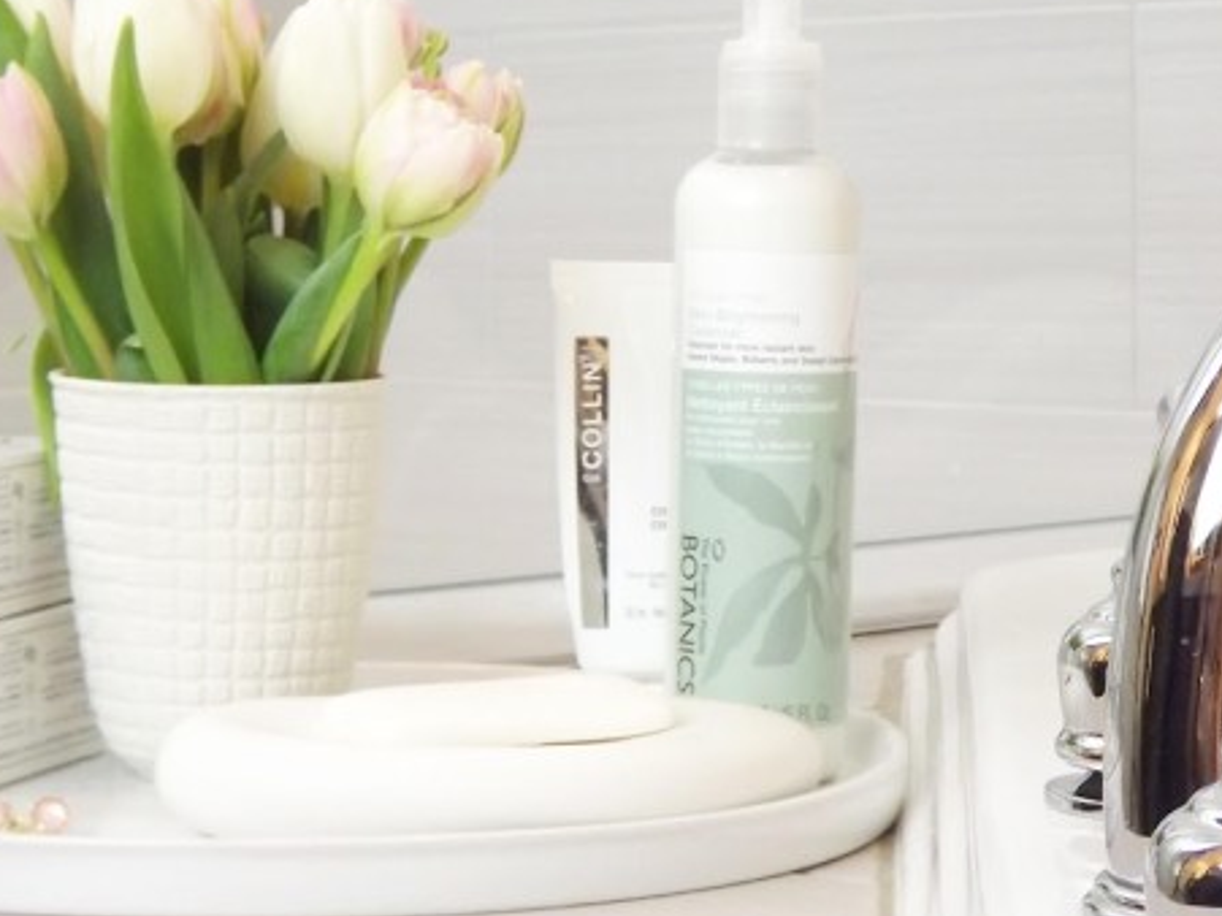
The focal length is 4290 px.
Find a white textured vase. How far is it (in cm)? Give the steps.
Location: (212, 543)
Opposite edges: (134, 768), (266, 388)
Apparent span = sqrt((266 - 134)**2 + (768 - 388)**2) = 402 px
Physical span ~ 9.6 cm
Distance = focal length * physical span / apparent span = 4290 * 9.6 / 402 = 102.4 cm
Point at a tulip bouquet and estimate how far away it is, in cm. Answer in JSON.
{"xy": [201, 158], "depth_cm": 106.1}
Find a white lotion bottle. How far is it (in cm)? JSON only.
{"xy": [770, 380], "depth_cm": 102.3}
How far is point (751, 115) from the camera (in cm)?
103.5
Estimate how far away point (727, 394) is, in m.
1.025
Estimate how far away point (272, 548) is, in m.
1.030
